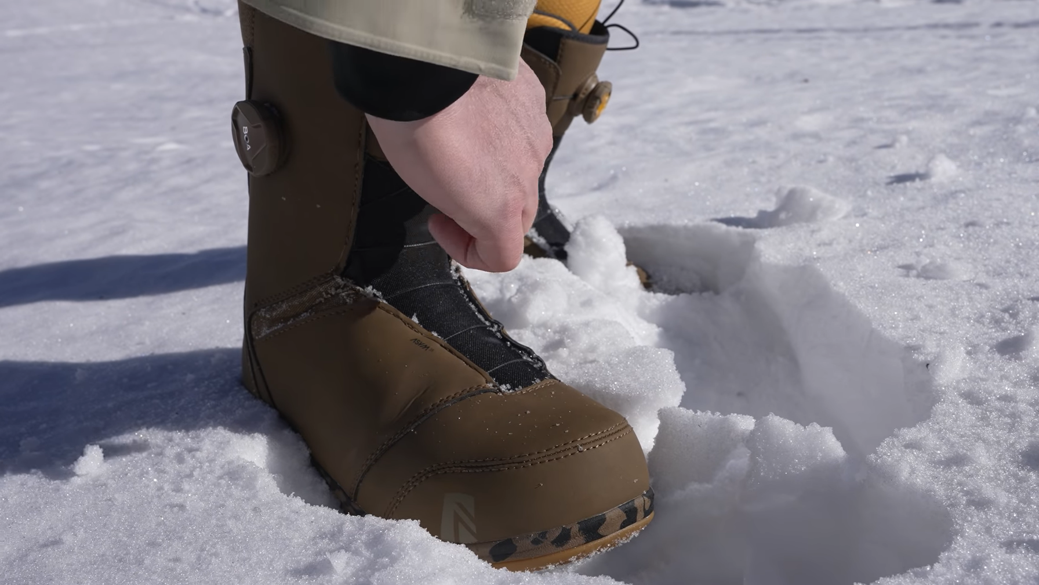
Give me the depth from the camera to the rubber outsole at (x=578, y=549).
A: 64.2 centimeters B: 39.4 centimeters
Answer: A
